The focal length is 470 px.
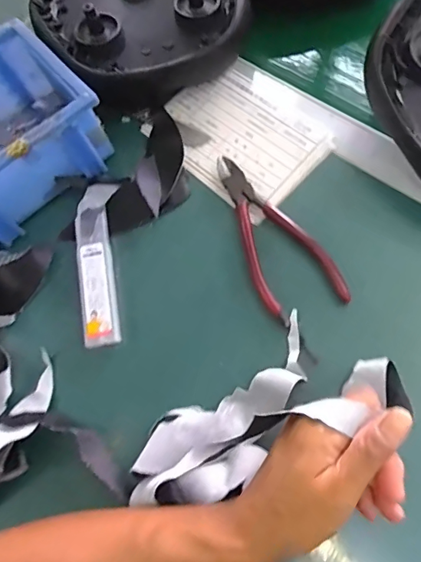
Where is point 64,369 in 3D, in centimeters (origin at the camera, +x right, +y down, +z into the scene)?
(-10.9, 6.7, 37.6)

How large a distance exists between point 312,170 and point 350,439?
0.765 feet

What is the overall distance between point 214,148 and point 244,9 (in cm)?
12.4

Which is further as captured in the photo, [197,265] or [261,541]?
[197,265]

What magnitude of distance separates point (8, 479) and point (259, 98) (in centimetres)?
36.8

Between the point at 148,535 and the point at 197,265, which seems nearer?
the point at 148,535

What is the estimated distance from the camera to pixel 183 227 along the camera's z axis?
15.69 inches

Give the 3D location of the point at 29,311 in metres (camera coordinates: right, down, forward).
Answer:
(-0.142, 0.024, 0.397)

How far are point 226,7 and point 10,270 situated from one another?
0.967 feet

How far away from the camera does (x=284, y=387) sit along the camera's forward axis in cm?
32.1

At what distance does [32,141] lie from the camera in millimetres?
359

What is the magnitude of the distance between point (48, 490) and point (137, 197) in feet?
0.764

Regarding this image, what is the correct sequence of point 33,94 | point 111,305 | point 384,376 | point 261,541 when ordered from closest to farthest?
point 261,541
point 384,376
point 111,305
point 33,94

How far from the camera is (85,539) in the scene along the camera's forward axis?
0.286m

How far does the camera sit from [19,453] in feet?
1.148

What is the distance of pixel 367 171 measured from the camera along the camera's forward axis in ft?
1.298

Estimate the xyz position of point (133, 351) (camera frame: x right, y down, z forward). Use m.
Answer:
(-0.059, 0.055, 0.383)

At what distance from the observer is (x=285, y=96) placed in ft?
1.396

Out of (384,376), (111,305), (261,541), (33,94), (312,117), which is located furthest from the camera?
(33,94)

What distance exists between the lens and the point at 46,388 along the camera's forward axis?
371 millimetres

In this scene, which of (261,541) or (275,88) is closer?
(261,541)

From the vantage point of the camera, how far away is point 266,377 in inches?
13.02

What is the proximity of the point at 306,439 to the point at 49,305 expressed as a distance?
0.772 feet
